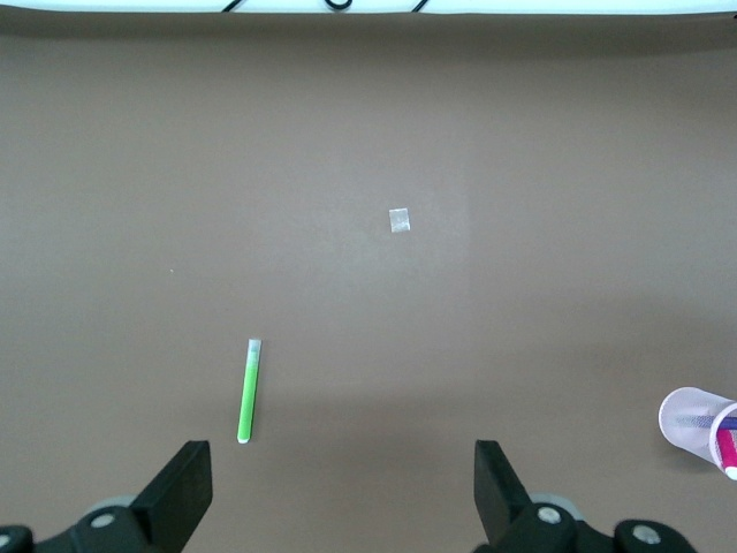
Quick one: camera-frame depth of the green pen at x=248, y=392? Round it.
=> ~57 cm
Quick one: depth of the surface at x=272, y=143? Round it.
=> ~58 cm
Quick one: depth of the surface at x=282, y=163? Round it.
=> ~58 cm
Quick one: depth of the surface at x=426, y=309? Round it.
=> ~58 cm
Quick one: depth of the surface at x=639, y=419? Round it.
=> ~59 cm
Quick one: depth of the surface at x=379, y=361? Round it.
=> ~58 cm
